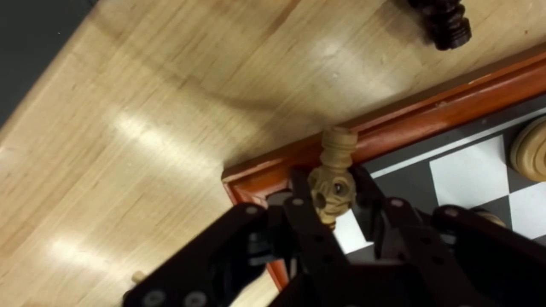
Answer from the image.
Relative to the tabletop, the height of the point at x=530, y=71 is 1.6 cm.
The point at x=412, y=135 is 1.6 cm above the tabletop.
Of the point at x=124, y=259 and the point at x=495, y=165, the point at x=495, y=165 is higher.
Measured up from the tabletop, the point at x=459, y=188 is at 2.2 cm.
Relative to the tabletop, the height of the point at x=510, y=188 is 2.2 cm.
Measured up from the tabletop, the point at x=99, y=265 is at 0.0 cm.
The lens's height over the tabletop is 16.5 cm.
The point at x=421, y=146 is 2.0 cm above the tabletop.
